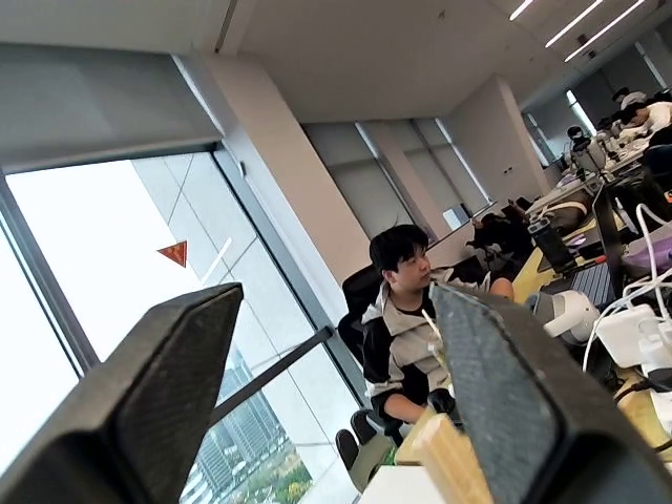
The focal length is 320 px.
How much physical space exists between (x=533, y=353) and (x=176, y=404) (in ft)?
0.24

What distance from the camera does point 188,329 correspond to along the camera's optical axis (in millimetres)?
71

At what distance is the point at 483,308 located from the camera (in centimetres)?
7.3

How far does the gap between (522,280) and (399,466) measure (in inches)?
41.39

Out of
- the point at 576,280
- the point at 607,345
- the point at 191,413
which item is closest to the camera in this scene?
the point at 191,413

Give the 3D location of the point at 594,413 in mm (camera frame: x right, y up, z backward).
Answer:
(40, -22, -49)

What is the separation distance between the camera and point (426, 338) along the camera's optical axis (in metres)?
1.15

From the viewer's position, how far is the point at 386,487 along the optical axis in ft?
1.99

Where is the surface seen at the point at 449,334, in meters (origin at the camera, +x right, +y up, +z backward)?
(0.033, -0.018, -0.091)

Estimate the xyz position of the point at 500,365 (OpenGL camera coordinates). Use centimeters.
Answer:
(3.4, -2.0, -6.6)

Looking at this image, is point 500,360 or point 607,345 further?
point 607,345

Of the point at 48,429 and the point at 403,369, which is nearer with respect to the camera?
the point at 48,429

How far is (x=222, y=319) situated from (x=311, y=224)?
181.7 centimetres

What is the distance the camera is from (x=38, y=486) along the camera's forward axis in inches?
1.72

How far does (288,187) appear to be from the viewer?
6.175 ft

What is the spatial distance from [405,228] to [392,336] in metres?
0.41

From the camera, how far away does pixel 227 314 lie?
8.9 cm

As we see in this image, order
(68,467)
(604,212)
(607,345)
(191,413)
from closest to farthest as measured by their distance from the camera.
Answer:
(68,467), (191,413), (607,345), (604,212)

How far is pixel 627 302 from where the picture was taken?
0.50m

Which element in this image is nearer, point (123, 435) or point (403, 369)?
point (123, 435)

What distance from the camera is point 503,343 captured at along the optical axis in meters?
0.07

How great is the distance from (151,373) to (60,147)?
1.99m
